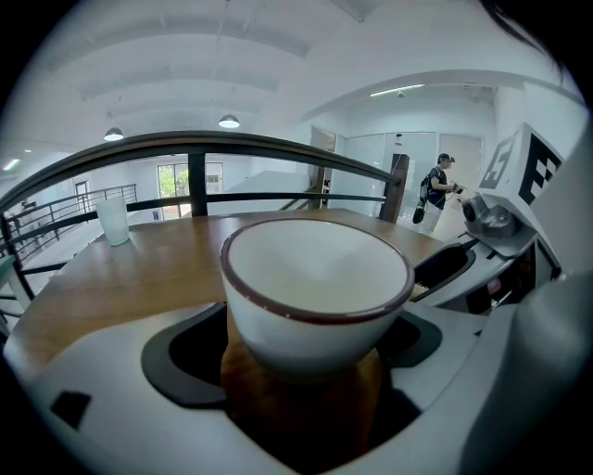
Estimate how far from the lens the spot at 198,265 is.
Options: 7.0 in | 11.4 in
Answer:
7.0 in
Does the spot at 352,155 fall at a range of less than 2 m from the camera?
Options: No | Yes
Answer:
No
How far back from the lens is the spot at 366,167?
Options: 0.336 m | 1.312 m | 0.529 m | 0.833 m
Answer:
0.833 m
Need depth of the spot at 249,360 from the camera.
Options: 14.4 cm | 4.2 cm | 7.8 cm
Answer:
7.8 cm
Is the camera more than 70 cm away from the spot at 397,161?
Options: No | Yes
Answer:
Yes
